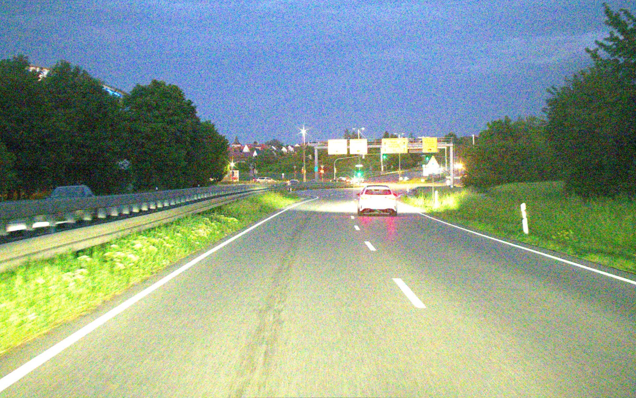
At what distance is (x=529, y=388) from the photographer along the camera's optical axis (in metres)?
8.47

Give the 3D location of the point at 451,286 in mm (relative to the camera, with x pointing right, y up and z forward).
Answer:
(1960, -1271, 16650)

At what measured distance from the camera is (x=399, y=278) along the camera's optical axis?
18.0m

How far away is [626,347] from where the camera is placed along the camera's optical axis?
1065cm

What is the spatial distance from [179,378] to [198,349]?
159 centimetres

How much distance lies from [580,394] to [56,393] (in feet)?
12.4

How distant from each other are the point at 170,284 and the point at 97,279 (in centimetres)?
295

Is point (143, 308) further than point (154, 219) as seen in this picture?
No

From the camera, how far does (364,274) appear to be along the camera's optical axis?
18.5 meters

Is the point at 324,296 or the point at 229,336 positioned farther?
the point at 324,296

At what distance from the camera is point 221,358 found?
31.9 feet

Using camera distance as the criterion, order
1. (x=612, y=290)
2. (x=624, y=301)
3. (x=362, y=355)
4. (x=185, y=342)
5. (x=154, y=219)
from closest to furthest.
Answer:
(x=362, y=355) → (x=185, y=342) → (x=624, y=301) → (x=612, y=290) → (x=154, y=219)

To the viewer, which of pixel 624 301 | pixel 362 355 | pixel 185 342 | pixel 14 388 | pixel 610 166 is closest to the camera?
pixel 14 388

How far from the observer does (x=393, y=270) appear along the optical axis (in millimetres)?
19649

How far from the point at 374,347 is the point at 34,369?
10.1 ft

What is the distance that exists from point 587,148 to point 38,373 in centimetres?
4879

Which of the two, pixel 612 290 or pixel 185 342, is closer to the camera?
pixel 185 342

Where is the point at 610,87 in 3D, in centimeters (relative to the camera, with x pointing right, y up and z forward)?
(1252, 473, 4867)

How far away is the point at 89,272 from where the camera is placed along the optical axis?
45.9 ft

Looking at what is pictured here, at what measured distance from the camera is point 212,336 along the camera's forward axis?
1114 centimetres

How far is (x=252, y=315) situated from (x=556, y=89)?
48048 millimetres

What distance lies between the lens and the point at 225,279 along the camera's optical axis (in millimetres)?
17481

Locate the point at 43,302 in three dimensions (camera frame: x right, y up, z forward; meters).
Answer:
(-2.77, -1.04, 11.48)
